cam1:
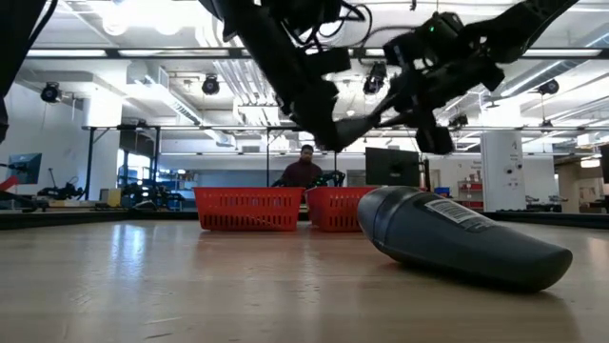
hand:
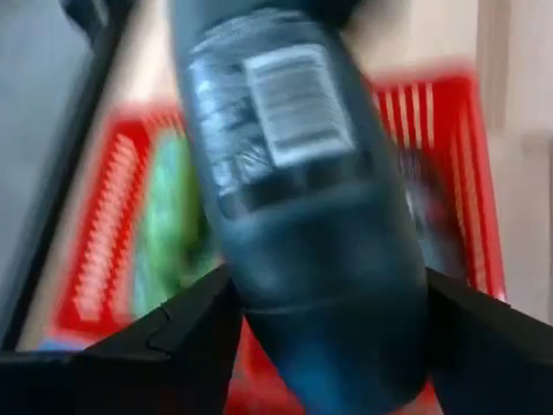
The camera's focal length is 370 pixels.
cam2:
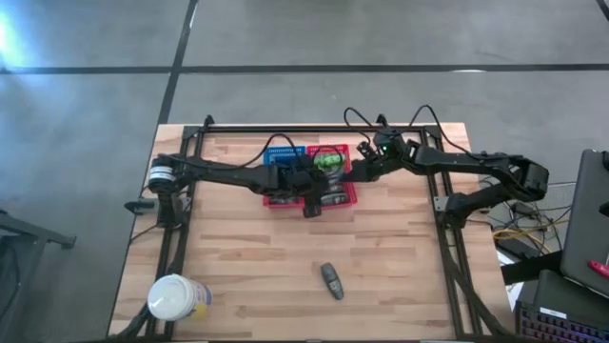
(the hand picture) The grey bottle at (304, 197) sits 0.075 m from the camera.
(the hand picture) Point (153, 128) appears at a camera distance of 0.252 m.
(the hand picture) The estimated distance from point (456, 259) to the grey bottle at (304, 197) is 0.129 m.
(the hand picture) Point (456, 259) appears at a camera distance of 0.173 m.
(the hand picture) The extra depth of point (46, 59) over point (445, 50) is 1.588 m.
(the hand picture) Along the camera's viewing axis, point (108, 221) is 0.257 m out.
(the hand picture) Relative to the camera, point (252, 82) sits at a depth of 0.078 m.
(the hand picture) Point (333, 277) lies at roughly 0.074 m from the camera.
